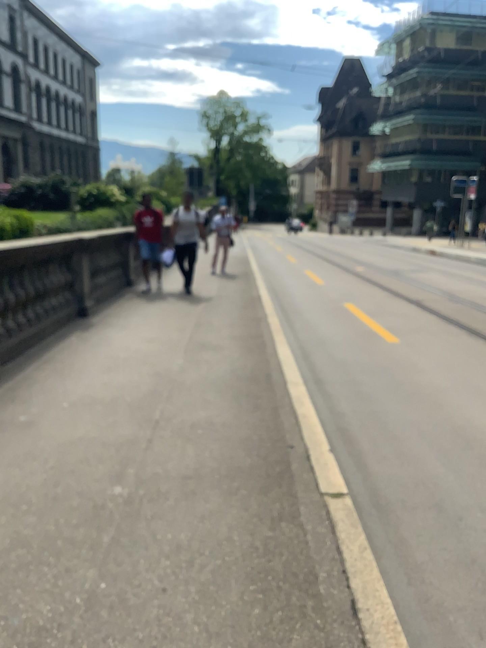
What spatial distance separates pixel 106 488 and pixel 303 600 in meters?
1.16

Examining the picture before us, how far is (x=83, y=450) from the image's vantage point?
10.2 feet

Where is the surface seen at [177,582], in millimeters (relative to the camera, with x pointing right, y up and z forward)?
(-246, -1008, 2084)

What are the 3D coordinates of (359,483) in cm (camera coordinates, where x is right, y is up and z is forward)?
(66, -93, 306)

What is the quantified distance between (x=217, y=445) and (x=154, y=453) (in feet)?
1.23

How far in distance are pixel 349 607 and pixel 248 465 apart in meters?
1.10

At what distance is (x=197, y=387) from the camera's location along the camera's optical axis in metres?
4.23

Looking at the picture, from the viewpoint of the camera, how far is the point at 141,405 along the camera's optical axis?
3.82 metres

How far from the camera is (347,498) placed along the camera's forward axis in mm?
2750

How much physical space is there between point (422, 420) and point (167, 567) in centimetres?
247

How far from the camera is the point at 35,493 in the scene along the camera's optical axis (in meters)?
2.67

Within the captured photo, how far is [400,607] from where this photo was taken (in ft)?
6.93

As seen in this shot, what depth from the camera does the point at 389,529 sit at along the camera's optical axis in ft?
8.62

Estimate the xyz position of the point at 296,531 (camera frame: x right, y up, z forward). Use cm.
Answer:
(24, -95, 243)

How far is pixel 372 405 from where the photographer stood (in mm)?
4246

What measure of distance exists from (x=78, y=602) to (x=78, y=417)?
5.57 feet

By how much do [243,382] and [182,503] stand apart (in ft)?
6.05

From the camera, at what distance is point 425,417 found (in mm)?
4066
